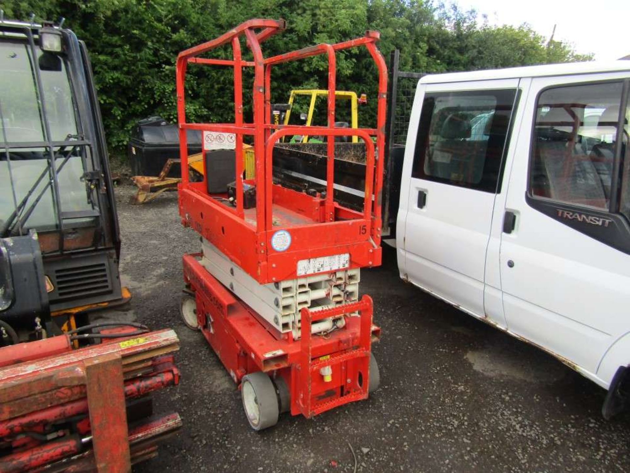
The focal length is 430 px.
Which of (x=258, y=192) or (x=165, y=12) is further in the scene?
(x=165, y=12)

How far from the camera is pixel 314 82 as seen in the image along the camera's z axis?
39.3 feet

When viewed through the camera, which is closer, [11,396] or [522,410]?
[11,396]

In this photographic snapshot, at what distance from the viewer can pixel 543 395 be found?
11.1 feet

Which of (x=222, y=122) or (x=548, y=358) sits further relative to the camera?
(x=222, y=122)

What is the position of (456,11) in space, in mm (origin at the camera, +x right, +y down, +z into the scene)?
(5594, -8866, 17125)

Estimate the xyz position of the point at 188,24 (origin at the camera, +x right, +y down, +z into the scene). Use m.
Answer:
(-3.25, -5.44, 11.15)

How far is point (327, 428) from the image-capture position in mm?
2975

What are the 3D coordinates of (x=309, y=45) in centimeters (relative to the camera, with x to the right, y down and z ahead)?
(-14, -532, 1210)

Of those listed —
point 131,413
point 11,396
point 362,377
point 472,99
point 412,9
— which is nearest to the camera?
point 11,396

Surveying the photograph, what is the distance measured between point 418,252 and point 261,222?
1993 millimetres

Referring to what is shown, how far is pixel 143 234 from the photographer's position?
23.2 feet

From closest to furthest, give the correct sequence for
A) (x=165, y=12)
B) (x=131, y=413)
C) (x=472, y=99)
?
1. (x=131, y=413)
2. (x=472, y=99)
3. (x=165, y=12)

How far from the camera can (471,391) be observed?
3.41 meters

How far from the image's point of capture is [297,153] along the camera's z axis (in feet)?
16.4

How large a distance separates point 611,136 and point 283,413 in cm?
278

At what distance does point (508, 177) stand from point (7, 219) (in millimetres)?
3458

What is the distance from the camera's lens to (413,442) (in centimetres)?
288

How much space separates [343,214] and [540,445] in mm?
2039

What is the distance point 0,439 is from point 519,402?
10.7 feet

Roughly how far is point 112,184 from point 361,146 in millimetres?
3269

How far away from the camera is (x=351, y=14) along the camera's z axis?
1218cm

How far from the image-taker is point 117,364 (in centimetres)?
192
